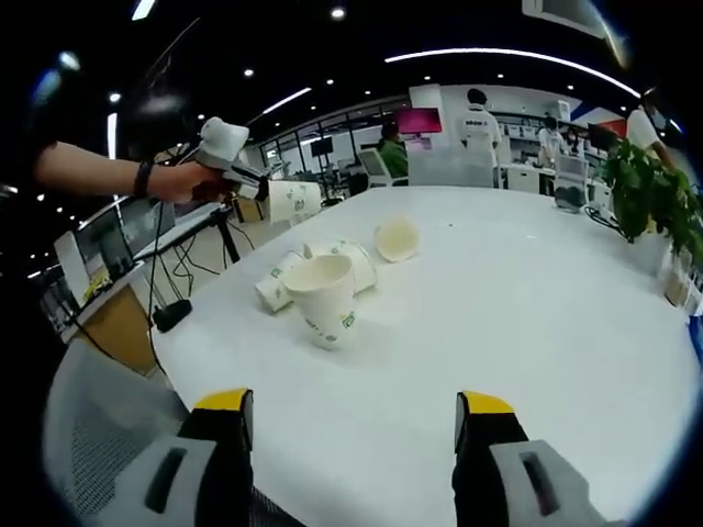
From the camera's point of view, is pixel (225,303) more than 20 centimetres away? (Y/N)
Y
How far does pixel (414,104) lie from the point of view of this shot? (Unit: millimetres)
3606
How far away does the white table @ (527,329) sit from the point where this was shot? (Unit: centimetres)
21.7
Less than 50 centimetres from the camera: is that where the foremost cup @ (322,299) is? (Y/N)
Y
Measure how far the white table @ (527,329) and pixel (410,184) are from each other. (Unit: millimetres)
1078
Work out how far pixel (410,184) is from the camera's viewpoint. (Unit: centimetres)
112.5
